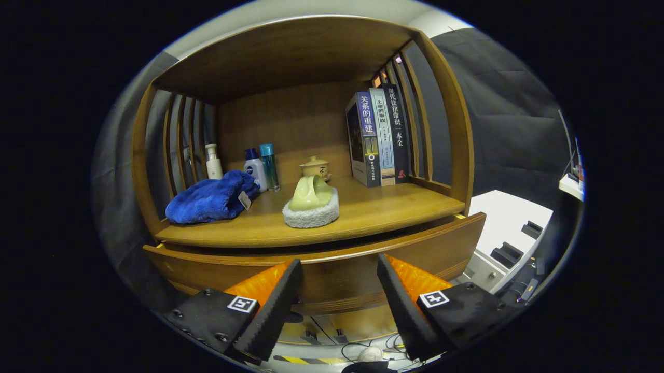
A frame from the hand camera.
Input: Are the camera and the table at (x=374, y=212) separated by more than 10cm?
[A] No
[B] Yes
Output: B
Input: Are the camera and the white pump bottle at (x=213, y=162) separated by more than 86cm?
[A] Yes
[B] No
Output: B
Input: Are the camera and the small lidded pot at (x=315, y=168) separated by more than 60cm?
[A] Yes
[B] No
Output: B
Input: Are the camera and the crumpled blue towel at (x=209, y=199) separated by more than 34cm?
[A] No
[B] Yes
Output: A
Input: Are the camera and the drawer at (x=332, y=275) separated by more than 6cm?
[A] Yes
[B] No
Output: A
